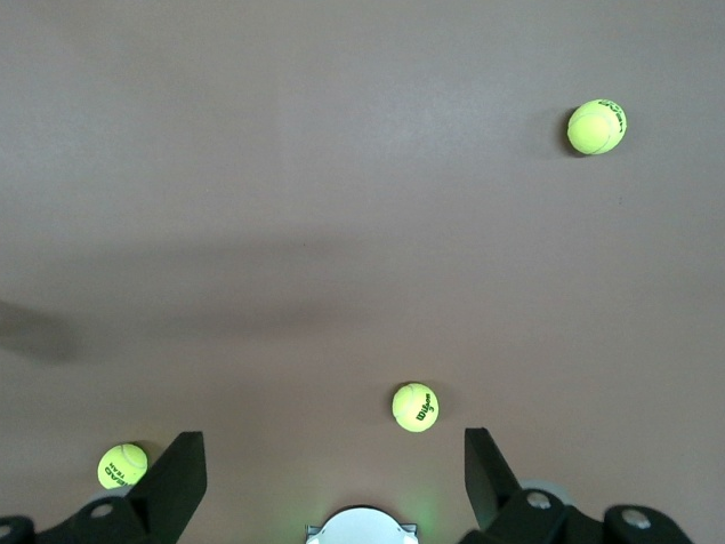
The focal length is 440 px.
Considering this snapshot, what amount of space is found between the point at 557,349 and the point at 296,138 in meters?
0.493

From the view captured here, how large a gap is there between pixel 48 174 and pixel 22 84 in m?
0.117

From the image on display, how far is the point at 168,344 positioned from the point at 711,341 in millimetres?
828

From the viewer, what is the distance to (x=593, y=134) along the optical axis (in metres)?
0.550

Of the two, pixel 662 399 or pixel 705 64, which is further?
pixel 662 399

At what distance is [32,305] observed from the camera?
0.661 metres

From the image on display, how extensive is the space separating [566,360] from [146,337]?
644mm

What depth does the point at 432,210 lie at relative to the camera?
621 millimetres

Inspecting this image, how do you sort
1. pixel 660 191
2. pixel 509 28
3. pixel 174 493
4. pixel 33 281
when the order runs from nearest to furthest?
pixel 174 493, pixel 509 28, pixel 660 191, pixel 33 281

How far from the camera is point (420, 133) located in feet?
1.955

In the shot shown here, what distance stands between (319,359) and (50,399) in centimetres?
43.7

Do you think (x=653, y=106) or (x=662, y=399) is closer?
(x=653, y=106)

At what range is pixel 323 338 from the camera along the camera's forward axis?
669mm

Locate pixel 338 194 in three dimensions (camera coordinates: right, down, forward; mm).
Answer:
(-33, -107, 617)

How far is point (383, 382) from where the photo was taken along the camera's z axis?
68.4cm

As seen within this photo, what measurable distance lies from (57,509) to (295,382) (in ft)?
1.580

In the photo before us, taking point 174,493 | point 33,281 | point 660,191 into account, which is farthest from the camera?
point 33,281

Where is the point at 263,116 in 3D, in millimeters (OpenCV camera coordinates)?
(-133, -209, 592)

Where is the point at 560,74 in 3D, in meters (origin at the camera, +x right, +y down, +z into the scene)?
(0.259, -0.259, 0.576)

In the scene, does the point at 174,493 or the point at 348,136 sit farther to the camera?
the point at 348,136

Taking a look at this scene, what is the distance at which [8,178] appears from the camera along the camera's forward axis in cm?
61.5

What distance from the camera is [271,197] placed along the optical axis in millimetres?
619

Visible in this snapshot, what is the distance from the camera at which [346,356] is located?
675mm
